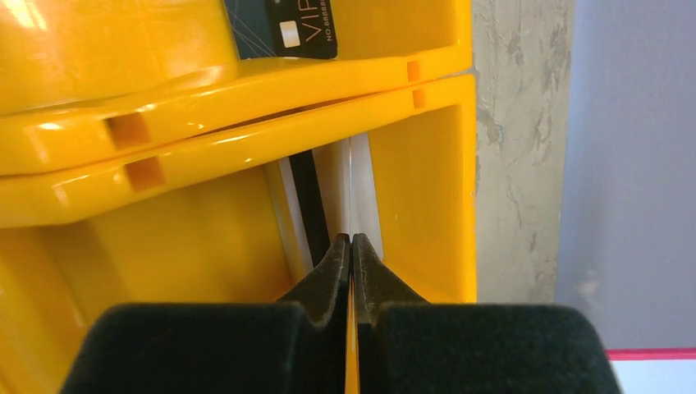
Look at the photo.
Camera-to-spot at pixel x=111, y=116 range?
71 millimetres.

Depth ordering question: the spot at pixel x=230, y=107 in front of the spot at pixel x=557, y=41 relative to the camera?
Yep.

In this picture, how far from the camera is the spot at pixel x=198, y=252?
164 millimetres.

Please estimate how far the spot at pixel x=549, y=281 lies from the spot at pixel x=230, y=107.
488 millimetres.

